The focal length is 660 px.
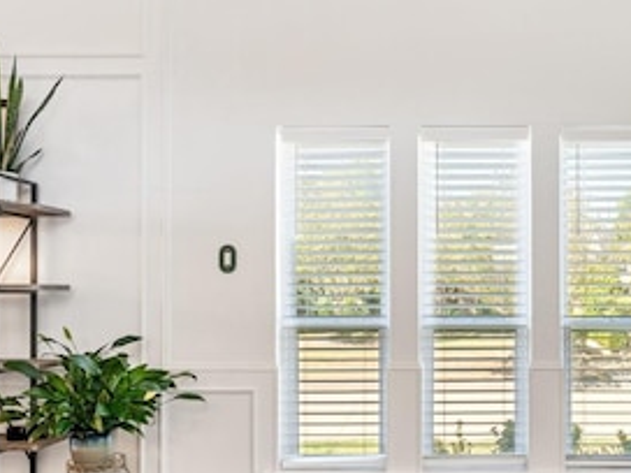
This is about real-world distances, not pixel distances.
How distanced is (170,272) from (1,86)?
124cm

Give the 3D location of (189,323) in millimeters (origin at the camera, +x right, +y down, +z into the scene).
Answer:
(-604, 449, 3497)

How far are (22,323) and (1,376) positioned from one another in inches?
11.1

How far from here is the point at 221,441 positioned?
3406 mm

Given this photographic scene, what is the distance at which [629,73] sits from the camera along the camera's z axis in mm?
3120

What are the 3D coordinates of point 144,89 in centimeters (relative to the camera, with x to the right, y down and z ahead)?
(-82, -73, 364)

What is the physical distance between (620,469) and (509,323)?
0.92 m

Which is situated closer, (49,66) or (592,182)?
(592,182)

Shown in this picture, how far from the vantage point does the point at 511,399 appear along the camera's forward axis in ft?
10.4

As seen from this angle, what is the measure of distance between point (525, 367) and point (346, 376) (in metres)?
0.91

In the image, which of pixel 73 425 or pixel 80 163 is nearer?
pixel 73 425

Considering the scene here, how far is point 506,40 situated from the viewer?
3.27 metres

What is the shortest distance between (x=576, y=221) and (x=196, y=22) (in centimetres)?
218

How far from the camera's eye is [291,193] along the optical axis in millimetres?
3482

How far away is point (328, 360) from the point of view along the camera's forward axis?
133 inches

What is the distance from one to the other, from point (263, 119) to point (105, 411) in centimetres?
157

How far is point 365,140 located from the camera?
3389mm

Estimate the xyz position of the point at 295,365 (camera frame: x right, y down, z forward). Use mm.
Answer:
(-80, 665, 3418)

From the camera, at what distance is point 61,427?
312 centimetres

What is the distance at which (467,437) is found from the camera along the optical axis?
3.18m
